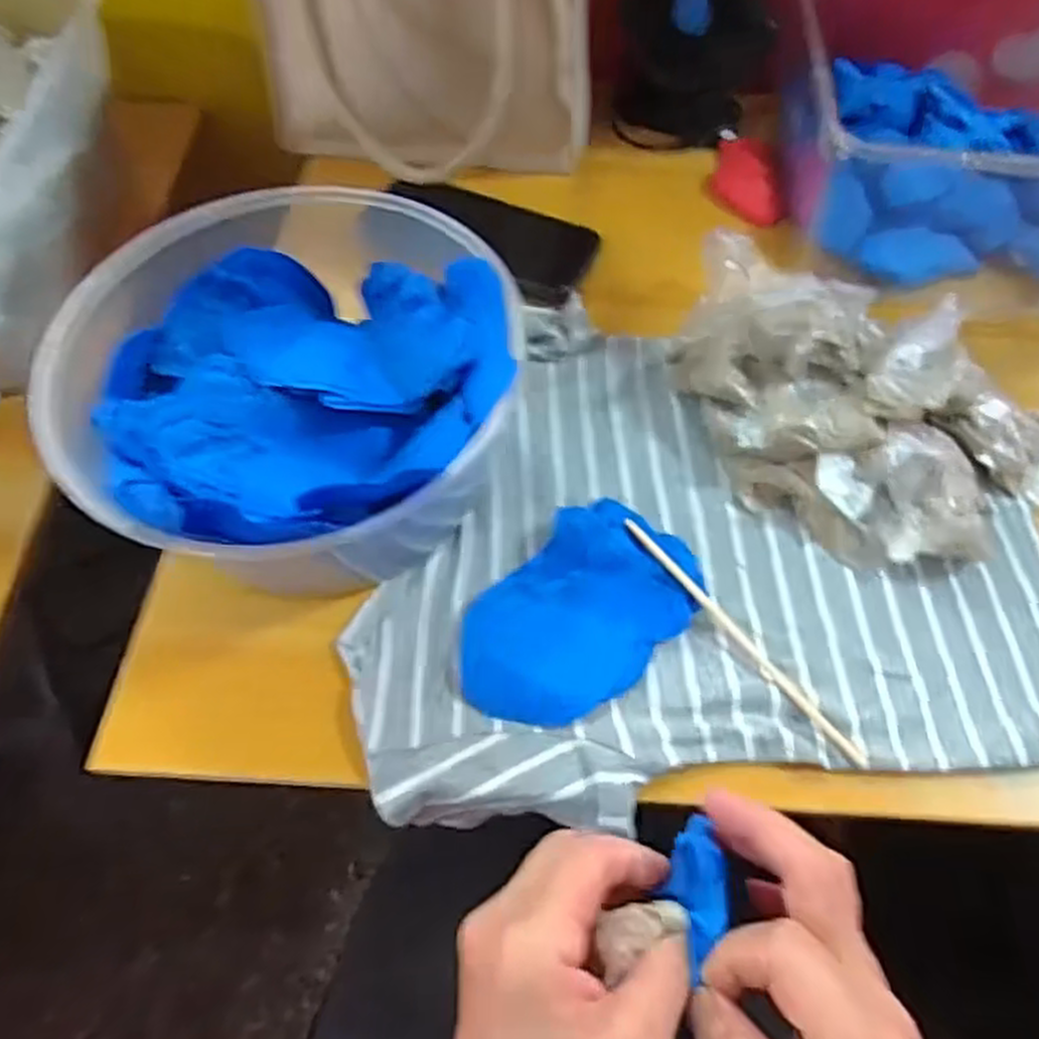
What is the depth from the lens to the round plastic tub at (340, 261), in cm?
43.3
